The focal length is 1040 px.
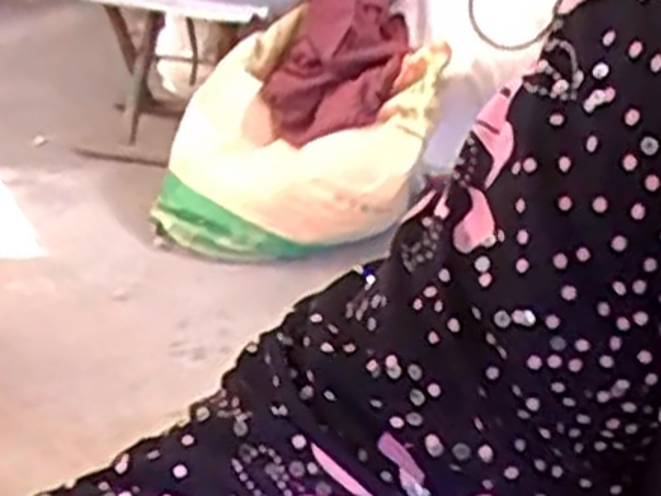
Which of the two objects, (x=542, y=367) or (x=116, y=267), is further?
(x=116, y=267)

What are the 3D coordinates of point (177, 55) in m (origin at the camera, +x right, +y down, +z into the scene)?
(-0.275, -0.347, 1.890)

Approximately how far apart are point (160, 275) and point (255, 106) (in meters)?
0.288

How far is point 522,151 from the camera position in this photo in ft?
0.796

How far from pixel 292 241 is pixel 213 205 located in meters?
0.131

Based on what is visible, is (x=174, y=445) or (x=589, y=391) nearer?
(x=589, y=391)

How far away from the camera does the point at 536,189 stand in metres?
0.237

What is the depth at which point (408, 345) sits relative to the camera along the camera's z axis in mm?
259

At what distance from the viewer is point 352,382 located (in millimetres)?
264

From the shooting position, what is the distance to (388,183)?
1380 mm

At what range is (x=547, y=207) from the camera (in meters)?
0.235

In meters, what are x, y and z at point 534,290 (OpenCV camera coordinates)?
(0.047, 0.010, 0.235)

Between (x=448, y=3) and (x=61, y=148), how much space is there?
0.701 m

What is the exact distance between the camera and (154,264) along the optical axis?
1374 mm

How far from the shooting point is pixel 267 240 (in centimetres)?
138.7

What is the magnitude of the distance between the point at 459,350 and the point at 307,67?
49.17 inches

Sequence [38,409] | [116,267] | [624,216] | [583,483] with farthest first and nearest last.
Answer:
[116,267] > [38,409] > [583,483] > [624,216]

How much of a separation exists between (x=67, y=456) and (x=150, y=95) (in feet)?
2.856

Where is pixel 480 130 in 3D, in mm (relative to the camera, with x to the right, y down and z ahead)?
(38, -30, 263)

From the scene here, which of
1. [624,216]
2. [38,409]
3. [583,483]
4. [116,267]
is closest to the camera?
[624,216]

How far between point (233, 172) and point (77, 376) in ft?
1.392

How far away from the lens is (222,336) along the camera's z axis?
49.72 inches

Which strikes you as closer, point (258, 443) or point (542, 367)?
point (542, 367)
